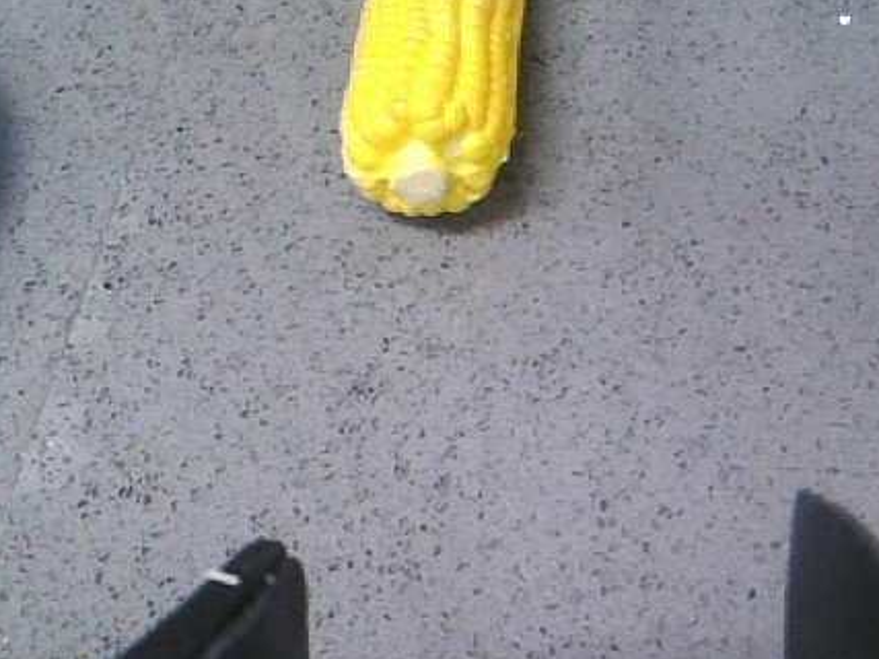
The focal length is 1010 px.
Is the gripper currently to the right of the corn at (431, 91), so that it must move left? Format: JSON
Answer: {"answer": true}
In gripper-forward terms, how far away is the corn at (431, 91) from the tips in m? Format: JSON
Answer: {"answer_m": 0.174}
In the eye-in-hand camera, how far vertically is the corn at (431, 91) from the gripper's approach line in m? Format: JSON Count up as positive.
Answer: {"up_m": 0.036}
